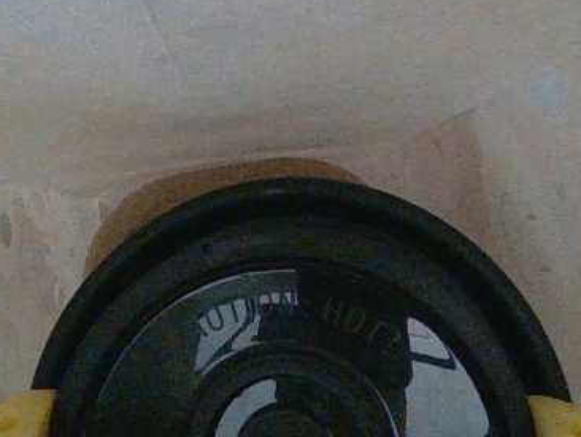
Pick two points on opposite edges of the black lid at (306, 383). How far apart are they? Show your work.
Actual size ~ 7.6 cm
Edges: (35, 383), (564, 383)
Size in the image = 564 - 35 = 529 px
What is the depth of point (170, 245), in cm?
9.0
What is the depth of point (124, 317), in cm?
8.0
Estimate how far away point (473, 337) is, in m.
0.08
